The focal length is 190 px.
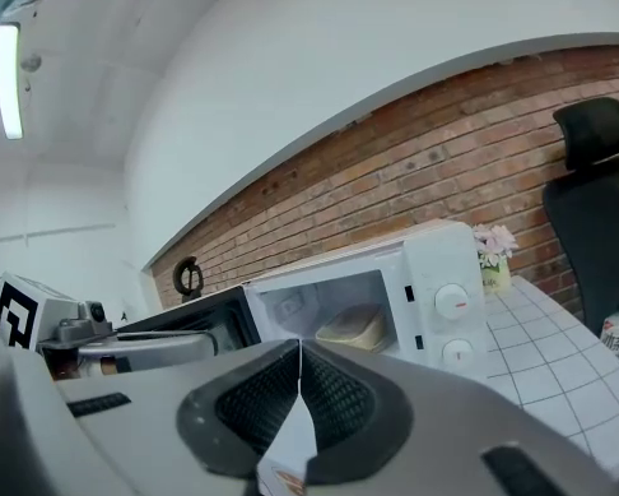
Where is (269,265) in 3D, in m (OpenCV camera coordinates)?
(-0.212, 0.095, 0.998)

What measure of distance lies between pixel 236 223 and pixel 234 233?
0.216 feet

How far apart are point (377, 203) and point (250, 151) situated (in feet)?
1.88

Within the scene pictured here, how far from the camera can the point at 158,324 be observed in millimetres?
260

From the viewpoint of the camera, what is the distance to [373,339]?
1.133ft

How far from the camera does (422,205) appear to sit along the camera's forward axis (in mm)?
599

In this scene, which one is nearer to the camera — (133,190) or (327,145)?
(327,145)

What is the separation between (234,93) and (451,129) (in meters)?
0.94

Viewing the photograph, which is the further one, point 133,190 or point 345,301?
point 133,190

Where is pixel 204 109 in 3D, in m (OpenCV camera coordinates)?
(-0.596, -0.807, 0.874)

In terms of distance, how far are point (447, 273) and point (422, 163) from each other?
0.54m

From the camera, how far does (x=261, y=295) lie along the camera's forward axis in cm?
42.8

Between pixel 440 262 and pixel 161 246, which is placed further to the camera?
pixel 161 246

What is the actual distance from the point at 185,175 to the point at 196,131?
0.943 feet

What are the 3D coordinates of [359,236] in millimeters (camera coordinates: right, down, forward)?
(194, -44, 728)

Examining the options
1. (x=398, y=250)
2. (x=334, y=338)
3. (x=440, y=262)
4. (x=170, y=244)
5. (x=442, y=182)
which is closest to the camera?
(x=440, y=262)

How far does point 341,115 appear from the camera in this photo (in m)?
0.57

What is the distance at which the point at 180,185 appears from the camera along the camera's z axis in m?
1.11

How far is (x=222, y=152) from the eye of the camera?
849 millimetres

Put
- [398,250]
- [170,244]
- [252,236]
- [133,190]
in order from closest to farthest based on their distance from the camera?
[398,250]
[252,236]
[170,244]
[133,190]

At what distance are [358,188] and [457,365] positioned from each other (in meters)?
0.64

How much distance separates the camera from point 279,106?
651 millimetres

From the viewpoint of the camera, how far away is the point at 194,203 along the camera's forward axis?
105.7 cm
